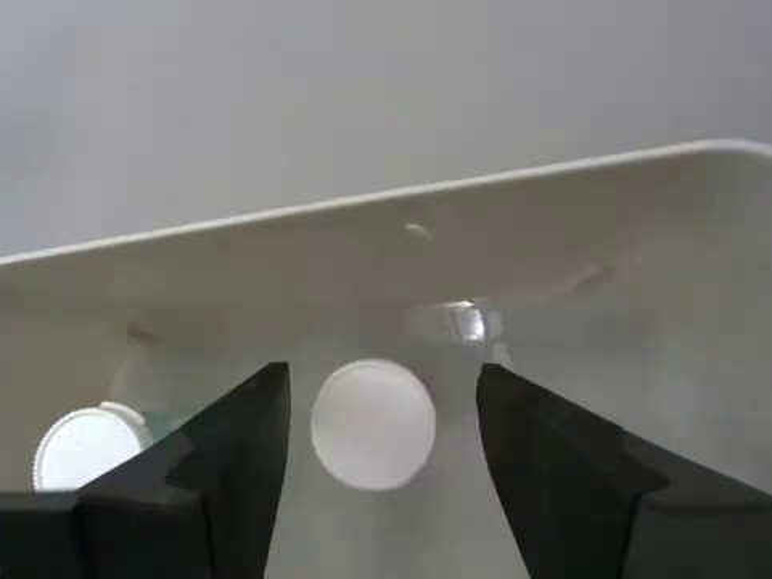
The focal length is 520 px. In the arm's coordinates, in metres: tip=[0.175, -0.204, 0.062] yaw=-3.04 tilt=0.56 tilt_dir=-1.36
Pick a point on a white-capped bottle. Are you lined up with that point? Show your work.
White-capped bottle: at (372, 425)
Where the gripper would land: (385, 384)
Error right in the image ≈ -0.003 m
Error up in the image ≈ -0.009 m
Image right, in the arm's axes = (cos(yaw), sin(yaw)) = (cos(-3.04), sin(-3.04)) = (-0.995, -0.101)
Image up, in the arm's axes = (-sin(yaw), cos(yaw)) = (0.101, -0.995)
Move = error right × image right + error up × image up = -0.003 × (-0.995, -0.101) + (-0.009) × (0.101, -0.995) = (0.002, 0.009) m
Goal = tip + move = (0.175, -0.204) + (0.002, 0.009) = (0.177, -0.195) m
Distance to move = √(0.002² + 0.009²) = 0.009 m
Lined up (within 0.02 m)? 0.009 < 0.02, so yes
